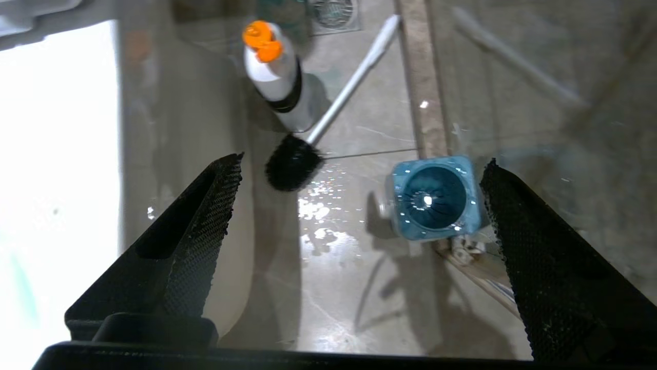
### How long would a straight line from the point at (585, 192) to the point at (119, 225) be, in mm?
655 millimeters

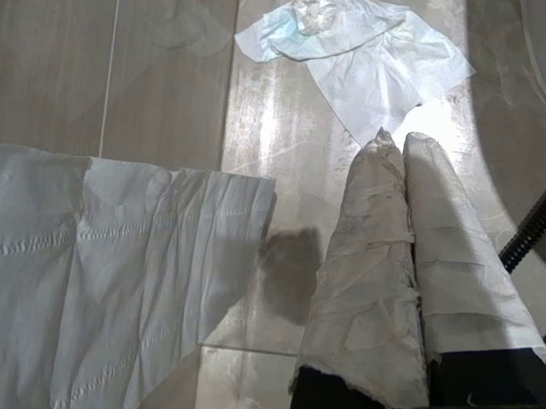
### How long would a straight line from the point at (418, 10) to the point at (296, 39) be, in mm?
154 millimeters

